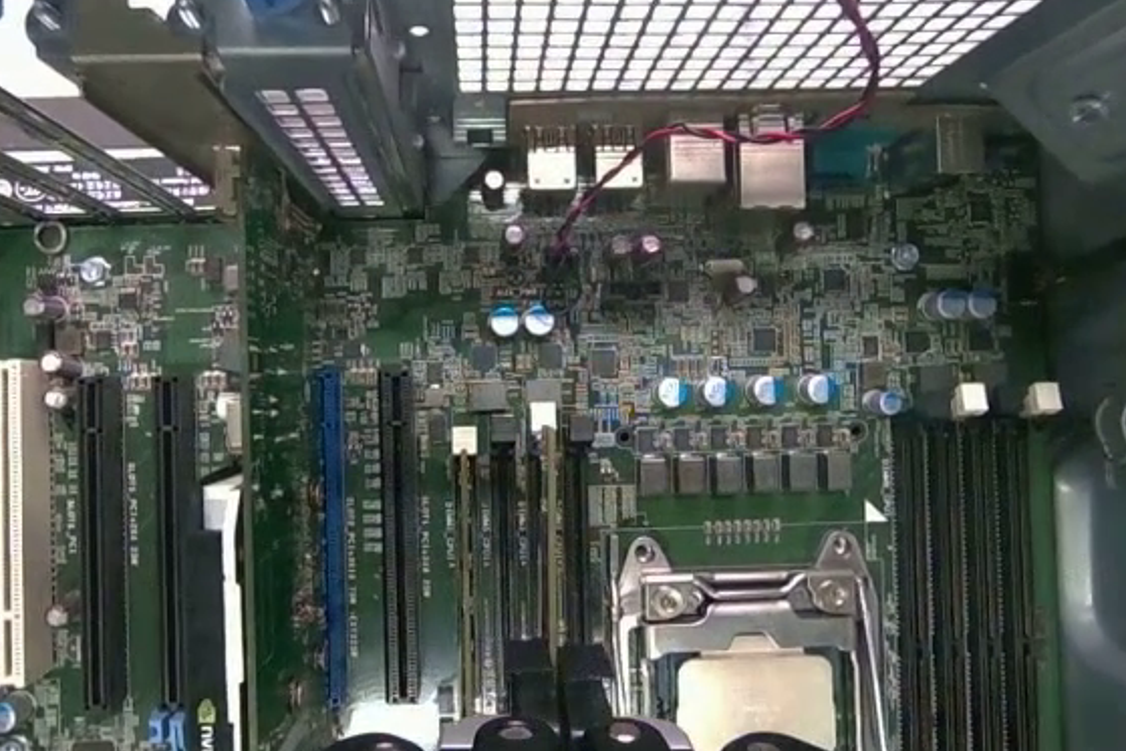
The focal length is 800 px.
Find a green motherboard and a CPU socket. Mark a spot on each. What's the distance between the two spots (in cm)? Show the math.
Green motherboard: at (768, 311), depth ≈ 22.7 cm
CPU socket: at (760, 673), depth ≈ 21.6 cm
Offset in the image plane ≈ 10.0 cm
Depth offset = 22.7 - 21.6 = 1.1 cm
Total distance = √(offset in the image plane² + depth offset²) = √(10.0² + 1.1²) = 10.1 cm
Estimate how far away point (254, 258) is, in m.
0.157
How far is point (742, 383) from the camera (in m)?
0.225
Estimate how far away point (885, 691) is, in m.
0.224
